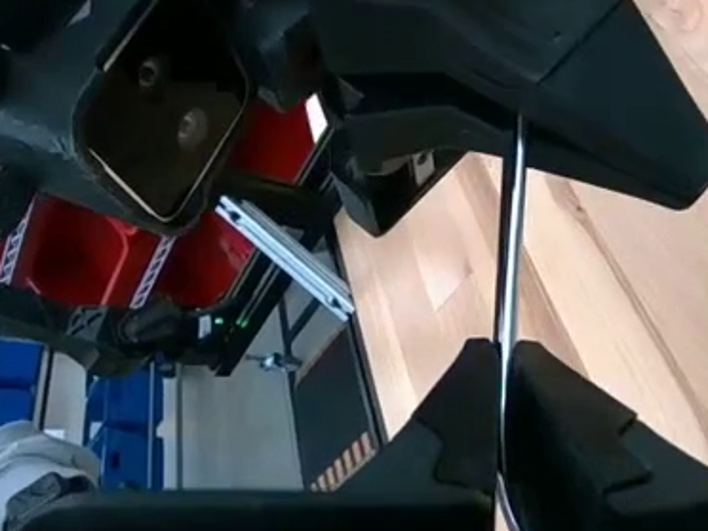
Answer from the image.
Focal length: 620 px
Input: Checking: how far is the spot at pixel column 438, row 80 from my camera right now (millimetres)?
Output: 129 millimetres.
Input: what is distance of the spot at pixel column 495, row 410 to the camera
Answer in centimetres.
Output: 7.5 centimetres.
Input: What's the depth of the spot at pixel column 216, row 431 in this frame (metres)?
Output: 2.564 metres.
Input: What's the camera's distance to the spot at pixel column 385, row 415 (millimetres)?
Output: 464 millimetres.
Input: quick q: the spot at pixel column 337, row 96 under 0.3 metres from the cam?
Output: Yes.
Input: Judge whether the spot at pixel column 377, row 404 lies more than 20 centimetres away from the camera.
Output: Yes.
